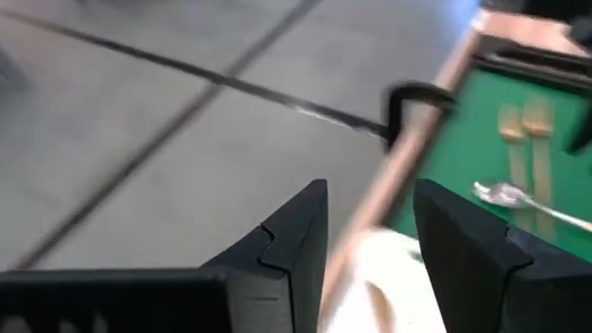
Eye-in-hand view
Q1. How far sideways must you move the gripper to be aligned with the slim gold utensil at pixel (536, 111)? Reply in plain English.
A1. 0.249 m to the right.

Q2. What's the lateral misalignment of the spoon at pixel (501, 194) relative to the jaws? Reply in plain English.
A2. 0.168 m to the right, roughly.

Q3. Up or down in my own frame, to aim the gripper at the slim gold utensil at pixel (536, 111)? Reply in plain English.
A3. Shift down.

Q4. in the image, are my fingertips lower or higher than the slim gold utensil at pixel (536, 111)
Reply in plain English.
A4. In the image, the fingertips appear lower than the slim gold utensil at pixel (536, 111).

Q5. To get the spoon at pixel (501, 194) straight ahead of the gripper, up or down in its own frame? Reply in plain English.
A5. The gripper should go down.

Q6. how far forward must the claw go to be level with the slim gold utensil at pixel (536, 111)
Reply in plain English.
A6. I'd say 0.364 m.

